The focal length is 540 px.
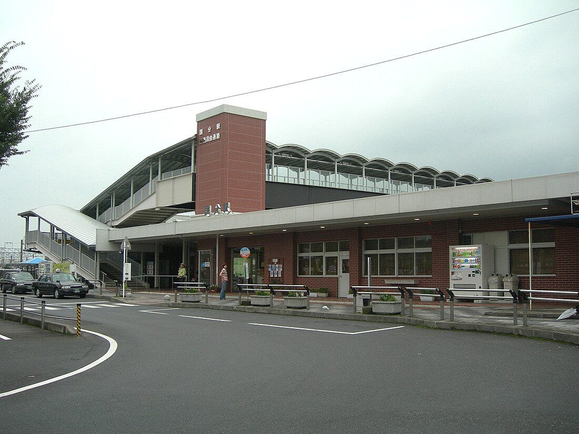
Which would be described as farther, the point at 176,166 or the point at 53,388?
the point at 176,166

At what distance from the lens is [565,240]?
19.2m

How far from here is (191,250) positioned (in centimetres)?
4069

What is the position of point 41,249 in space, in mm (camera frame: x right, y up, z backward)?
(-22251, -2926, -48719)

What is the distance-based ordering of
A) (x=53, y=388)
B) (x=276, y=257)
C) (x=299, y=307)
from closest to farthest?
(x=53, y=388) → (x=299, y=307) → (x=276, y=257)

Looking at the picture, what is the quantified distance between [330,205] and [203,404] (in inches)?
704

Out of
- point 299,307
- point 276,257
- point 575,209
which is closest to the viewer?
point 575,209

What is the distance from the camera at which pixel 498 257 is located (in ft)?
69.5

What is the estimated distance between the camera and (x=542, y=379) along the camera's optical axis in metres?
7.92

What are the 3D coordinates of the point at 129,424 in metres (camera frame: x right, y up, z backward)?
(-1.74, -2.26, -5.91)

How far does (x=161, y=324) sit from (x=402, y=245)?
12.0 meters

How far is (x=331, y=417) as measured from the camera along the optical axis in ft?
19.9

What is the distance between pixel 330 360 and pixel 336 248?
17665mm

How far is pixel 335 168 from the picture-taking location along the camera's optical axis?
48781mm

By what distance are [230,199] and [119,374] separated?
31.3m

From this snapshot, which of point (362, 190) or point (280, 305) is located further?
point (362, 190)

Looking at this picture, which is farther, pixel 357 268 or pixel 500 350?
pixel 357 268

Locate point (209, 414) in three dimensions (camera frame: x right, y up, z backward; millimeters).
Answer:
(-918, -2273, -6258)

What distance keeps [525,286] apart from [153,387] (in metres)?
16.7

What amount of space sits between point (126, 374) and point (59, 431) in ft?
10.9

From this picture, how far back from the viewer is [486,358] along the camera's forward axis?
9812mm

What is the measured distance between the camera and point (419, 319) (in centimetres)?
1560

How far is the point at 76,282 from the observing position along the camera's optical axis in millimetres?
32125
